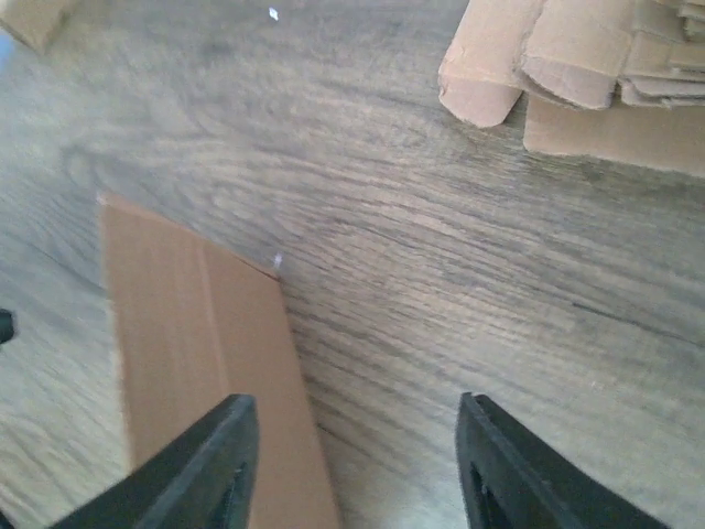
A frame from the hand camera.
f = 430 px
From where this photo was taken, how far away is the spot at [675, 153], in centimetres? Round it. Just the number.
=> 22
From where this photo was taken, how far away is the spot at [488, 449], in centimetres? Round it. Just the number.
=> 8
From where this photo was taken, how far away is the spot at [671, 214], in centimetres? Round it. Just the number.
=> 23
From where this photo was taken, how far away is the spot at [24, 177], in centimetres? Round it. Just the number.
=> 45
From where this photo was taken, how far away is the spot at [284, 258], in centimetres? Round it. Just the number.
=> 30
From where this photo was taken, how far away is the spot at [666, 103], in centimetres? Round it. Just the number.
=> 22
